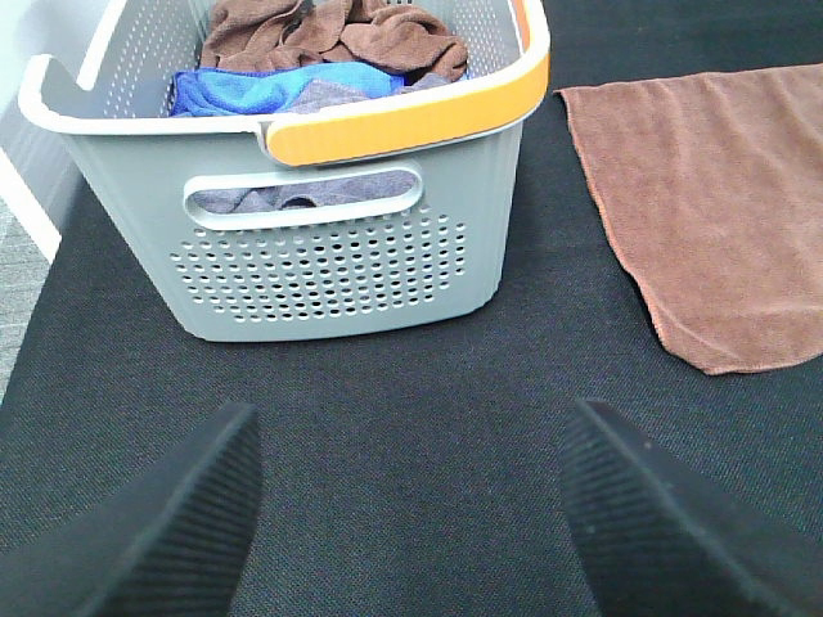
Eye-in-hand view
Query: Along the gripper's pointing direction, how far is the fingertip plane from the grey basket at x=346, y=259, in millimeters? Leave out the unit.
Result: 248
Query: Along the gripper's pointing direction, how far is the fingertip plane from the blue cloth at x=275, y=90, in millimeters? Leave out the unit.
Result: 397
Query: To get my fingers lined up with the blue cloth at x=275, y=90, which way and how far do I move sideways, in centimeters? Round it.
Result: left 9
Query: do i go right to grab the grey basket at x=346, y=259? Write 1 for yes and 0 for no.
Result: 0
